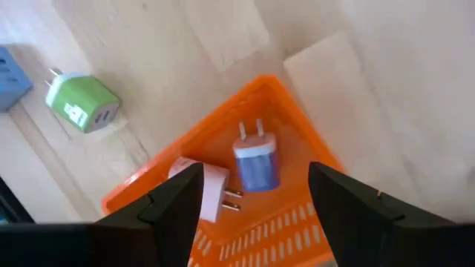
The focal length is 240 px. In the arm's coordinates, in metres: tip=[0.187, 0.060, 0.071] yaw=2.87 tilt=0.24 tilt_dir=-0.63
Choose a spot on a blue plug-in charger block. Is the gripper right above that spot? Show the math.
Blue plug-in charger block: pixel (15, 84)
Where the gripper would land: (273, 132)
Gap right in the picture: about -0.225 m
Gap up in the picture: about 0.031 m
Picture right, in the arm's axes = (cos(yaw), sin(yaw)) = (cos(2.87), sin(2.87)) = (-0.963, 0.268)
Picture up, in the arm's axes = (-sin(yaw), cos(yaw)) = (-0.268, -0.963)
Move = gap right * picture right + gap up * picture up = -0.225 * (-0.963, 0.268) + 0.031 * (-0.268, -0.963) = (0.208, -0.090) m
Goal = tip + move = (0.187, 0.060) + (0.208, -0.090) = (0.395, -0.030) m
Distance to move = sqrt(0.208^2 + (-0.090)^2) = 0.227 m
Lined up (within 0.02 m)? 0.227 >= 0.02, so no
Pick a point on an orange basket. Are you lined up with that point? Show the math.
Orange basket: pixel (269, 234)
Where the gripper would land: (273, 132)
Gap right in the picture: about 0.001 m
Gap up in the picture: about -0.084 m
Picture right, in the arm's axes = (cos(yaw), sin(yaw)) = (cos(2.87), sin(2.87)) = (-0.963, 0.268)
Picture up, in the arm's axes = (-sin(yaw), cos(yaw)) = (-0.268, -0.963)
Move = gap right * picture right + gap up * picture up = 0.001 * (-0.963, 0.268) + (-0.084) * (-0.268, -0.963) = (0.022, 0.081) m
Goal = tip + move = (0.187, 0.060) + (0.022, 0.081) = (0.209, 0.141) m
Distance to move = sqrt(0.022^2 + 0.081^2) = 0.084 m
Lined up (within 0.02 m)? 0.084 >= 0.02, so no
